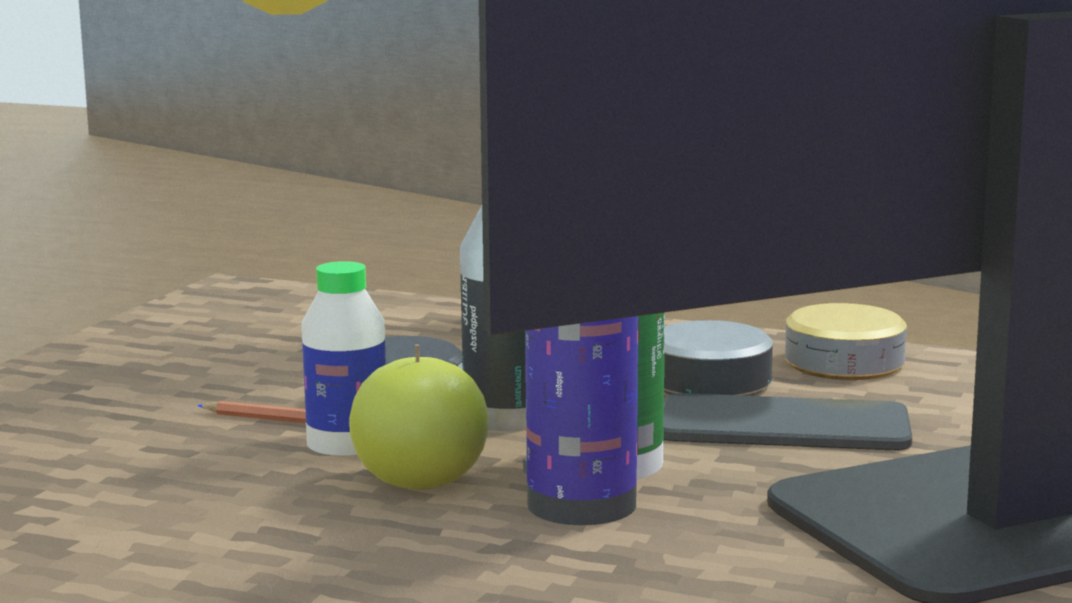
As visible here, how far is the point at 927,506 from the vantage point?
95.7cm

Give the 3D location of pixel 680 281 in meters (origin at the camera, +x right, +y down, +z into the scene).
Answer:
(0.070, -0.010, 0.839)

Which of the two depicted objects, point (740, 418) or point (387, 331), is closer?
point (740, 418)

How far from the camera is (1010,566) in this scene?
878mm

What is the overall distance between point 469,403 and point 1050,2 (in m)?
0.384

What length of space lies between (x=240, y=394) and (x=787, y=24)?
0.525 metres

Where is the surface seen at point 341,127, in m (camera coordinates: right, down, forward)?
(-0.587, -0.525, 5.224)

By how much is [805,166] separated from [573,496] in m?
0.232

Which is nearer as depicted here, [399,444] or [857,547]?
[857,547]

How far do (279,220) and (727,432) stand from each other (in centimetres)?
374.5

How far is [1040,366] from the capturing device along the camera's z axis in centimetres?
91.1

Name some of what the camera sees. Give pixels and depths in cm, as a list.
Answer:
- bottle [338, 353]: 105.7 cm

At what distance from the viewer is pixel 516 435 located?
3.629 feet

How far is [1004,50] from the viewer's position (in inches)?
34.43

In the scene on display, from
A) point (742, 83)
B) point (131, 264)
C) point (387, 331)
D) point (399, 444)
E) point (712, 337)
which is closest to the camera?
point (742, 83)

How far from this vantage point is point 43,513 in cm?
98.5

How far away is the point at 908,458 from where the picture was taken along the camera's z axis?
1.031m

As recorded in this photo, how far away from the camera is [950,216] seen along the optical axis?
89.7cm
